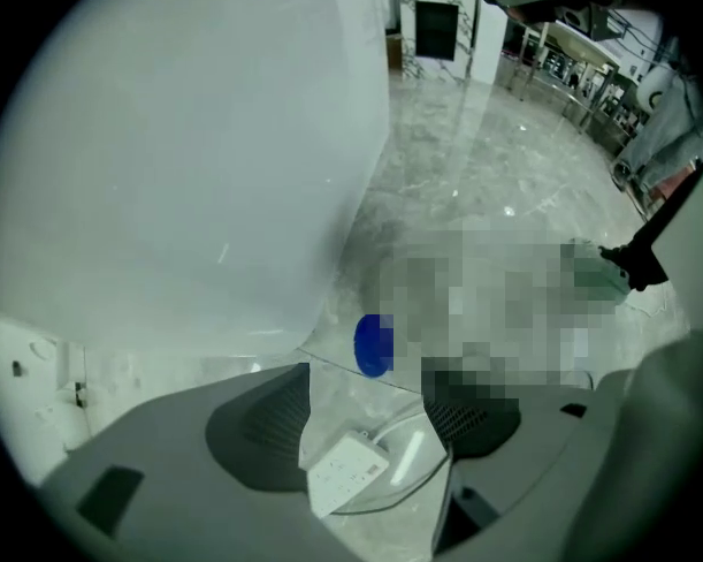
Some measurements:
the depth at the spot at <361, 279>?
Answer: About 34.8 centimeters.
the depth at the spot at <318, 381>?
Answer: About 28.9 centimeters.
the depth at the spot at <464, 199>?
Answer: About 37.5 centimeters.
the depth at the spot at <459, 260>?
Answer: About 33.1 centimeters.
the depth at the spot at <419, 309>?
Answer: About 31.5 centimeters.
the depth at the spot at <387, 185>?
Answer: About 41.9 centimeters.
